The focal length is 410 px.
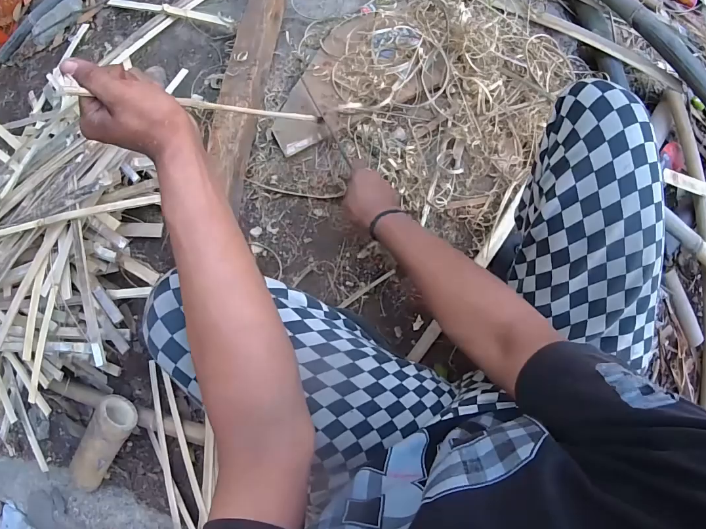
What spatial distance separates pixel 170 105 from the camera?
0.28 metres

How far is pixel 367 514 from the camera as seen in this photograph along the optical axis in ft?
0.83

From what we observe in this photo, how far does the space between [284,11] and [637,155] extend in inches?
28.74

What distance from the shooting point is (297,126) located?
0.69 meters

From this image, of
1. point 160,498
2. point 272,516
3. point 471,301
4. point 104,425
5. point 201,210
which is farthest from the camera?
point 160,498

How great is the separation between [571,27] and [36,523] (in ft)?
5.52

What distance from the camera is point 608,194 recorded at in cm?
32.5

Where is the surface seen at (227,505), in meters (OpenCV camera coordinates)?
(-0.094, 0.181, 0.255)

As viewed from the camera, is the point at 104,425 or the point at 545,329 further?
the point at 104,425

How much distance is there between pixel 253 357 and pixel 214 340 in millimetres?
34

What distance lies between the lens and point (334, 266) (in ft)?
2.29

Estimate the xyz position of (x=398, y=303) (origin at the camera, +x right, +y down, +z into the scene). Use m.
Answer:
(0.077, 0.066, 0.682)

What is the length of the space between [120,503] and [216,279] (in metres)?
0.71

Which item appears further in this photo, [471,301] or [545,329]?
[471,301]

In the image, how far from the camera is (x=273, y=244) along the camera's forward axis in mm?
708

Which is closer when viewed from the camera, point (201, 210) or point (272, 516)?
point (272, 516)

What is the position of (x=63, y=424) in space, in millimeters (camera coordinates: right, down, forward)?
(-677, 368, 712)

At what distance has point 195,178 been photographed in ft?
1.00

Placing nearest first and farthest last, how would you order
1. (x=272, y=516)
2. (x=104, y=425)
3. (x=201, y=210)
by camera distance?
(x=272, y=516), (x=201, y=210), (x=104, y=425)

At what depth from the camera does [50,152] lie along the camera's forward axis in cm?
59.3

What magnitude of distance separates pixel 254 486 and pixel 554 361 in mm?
252

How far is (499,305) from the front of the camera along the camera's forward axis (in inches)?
14.54

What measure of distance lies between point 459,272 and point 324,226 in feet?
1.07
